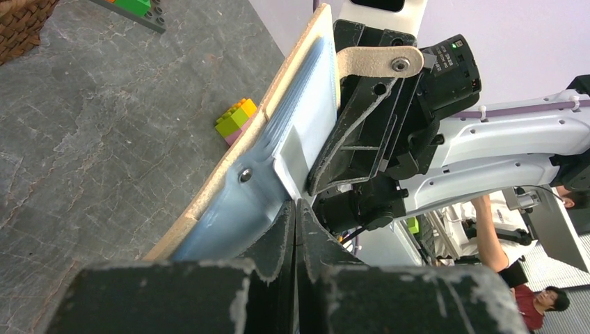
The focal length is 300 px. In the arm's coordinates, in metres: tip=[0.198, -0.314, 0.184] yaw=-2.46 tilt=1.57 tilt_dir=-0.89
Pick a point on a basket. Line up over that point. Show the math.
Basket: pixel (23, 22)
Where the gripper would land: (124, 282)
Offset right in the image ≈ -0.141 m
Offset up in the image ≈ 0.122 m
Image right, in the arm's axes = (cos(yaw), sin(yaw)) = (cos(-2.46), sin(-2.46)) = (-0.777, -0.630)
Image up, in the arm's axes = (-sin(yaw), cos(yaw)) = (0.630, -0.777)
Move = offset right × image right + offset up × image up = -0.141 × (-0.777, -0.630) + 0.122 × (0.630, -0.777) = (0.186, -0.006) m
Goal = tip + move = (0.198, -0.314) + (0.186, -0.006) = (0.384, -0.320) m
Length of the move = √(0.186² + (-0.006)²) = 0.186 m
Already lined up (within 0.02 m)? 0.186 ≥ 0.02, so no
